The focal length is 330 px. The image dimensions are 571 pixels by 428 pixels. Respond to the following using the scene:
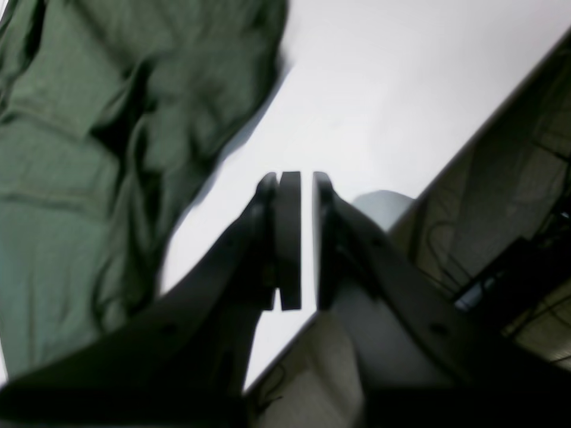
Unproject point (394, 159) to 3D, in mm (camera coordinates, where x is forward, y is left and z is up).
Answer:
(121, -42, 21)

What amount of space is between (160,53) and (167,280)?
150 millimetres

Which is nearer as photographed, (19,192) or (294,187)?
(294,187)

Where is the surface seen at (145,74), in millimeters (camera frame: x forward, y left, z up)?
(235, 95, 97)

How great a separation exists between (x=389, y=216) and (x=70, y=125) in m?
0.318

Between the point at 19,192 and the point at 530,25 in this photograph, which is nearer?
the point at 530,25

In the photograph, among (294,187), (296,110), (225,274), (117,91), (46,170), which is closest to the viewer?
(225,274)

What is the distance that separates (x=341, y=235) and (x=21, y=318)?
0.483m

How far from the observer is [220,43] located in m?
0.188

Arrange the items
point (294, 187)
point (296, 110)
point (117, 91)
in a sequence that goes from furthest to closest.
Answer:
point (117, 91) → point (296, 110) → point (294, 187)

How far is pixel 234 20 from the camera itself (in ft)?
0.592

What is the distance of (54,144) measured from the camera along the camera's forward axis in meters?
0.347

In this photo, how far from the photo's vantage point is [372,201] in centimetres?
12.7

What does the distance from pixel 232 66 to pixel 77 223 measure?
0.222 metres

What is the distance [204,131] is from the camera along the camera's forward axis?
0.192m

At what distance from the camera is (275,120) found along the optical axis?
0.540 feet

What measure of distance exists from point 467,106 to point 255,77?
0.106 m

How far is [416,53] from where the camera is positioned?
0.117 m

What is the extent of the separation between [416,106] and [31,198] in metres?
0.429

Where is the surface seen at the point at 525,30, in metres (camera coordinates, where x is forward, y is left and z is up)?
(0.094, -0.075, 0.058)

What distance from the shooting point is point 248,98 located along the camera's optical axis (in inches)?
6.80

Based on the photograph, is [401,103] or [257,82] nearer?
[401,103]

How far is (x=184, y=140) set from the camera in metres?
0.202
